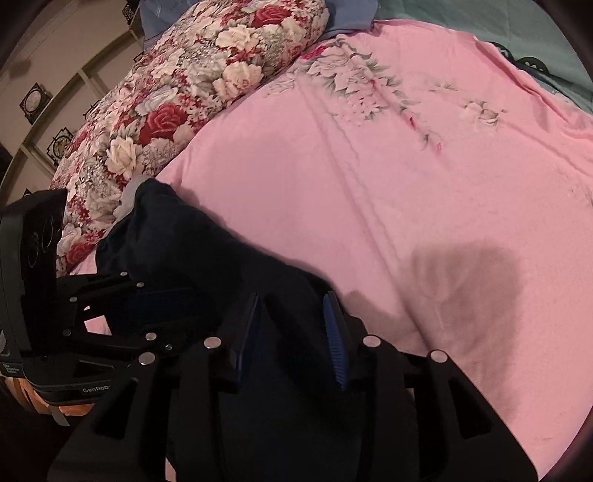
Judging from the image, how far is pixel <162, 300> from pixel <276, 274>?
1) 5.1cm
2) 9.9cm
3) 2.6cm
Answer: 2) 9.9cm
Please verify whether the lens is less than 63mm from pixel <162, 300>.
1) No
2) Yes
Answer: 1) No
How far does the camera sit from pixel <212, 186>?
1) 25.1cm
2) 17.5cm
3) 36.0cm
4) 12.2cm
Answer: 1) 25.1cm
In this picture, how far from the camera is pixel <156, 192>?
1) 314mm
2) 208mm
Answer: 2) 208mm
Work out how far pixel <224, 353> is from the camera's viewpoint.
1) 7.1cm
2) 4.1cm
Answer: 1) 7.1cm
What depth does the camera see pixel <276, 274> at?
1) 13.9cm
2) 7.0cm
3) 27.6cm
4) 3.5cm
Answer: 1) 13.9cm
